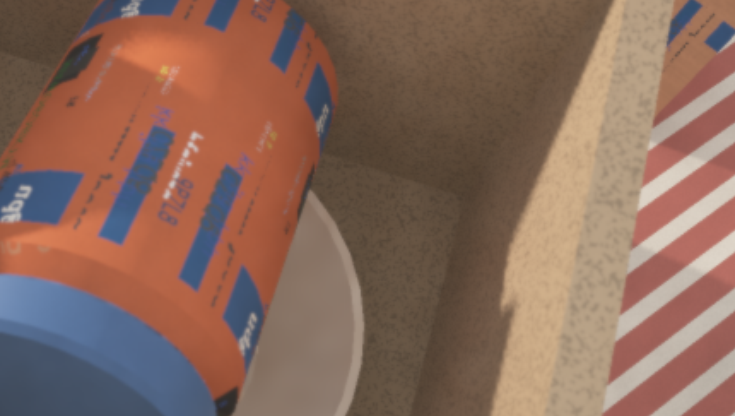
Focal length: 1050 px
<question>Tell me how far into the scene the jar near (129, 240) sits, measured from the camera. Report lengths in millimetres. Tell me briefly.</question>
<answer>Somewhere near 231mm.</answer>
<question>Tell me how far into the scene pixel (341, 59) sits, measured from the camera. Report lengths in millimetres. Tell me briefly.</question>
<answer>Somewhere near 333mm.</answer>
<question>Tell me how far into the scene pixel (575, 384) sits, measured from the camera. Report lengths in millimetres. Tell me briefly.</question>
<answer>Somewhere near 213mm.</answer>
